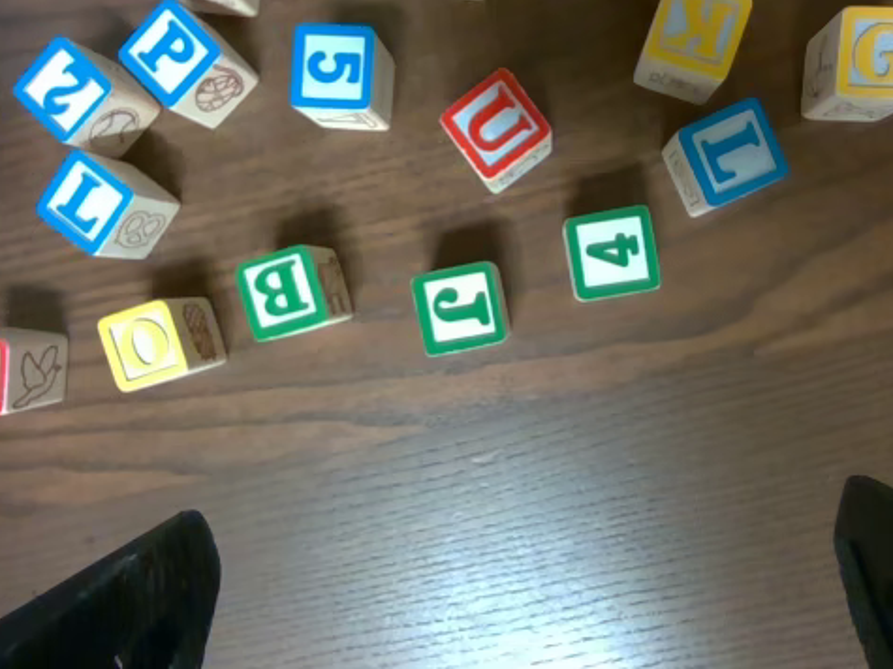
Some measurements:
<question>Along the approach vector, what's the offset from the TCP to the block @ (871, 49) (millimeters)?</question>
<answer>That'd be 156 millimeters.</answer>
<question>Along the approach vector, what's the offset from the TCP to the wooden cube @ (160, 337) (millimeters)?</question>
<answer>That'd be 135 millimeters.</answer>
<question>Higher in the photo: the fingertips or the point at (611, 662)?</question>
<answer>In the photo, the fingertips appear higher than the point at (611, 662).</answer>
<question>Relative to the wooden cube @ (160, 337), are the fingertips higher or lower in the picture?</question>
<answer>The fingertips are lower in the picture.</answer>
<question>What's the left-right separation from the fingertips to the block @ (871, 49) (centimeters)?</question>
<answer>Estimate: 12.3 centimeters right.</answer>
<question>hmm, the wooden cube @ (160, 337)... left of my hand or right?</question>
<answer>Looks like left.</answer>
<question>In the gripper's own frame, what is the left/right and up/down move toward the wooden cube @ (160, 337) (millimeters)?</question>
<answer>Shift 132 millimeters left and 28 millimeters down.</answer>
